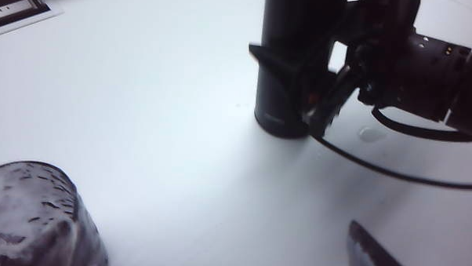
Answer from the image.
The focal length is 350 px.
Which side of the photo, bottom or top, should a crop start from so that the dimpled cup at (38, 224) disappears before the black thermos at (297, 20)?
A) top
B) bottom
B
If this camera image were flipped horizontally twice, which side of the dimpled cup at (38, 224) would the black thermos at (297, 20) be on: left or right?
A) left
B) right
B
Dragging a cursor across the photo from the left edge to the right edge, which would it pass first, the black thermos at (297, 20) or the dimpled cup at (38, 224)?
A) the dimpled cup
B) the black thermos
A
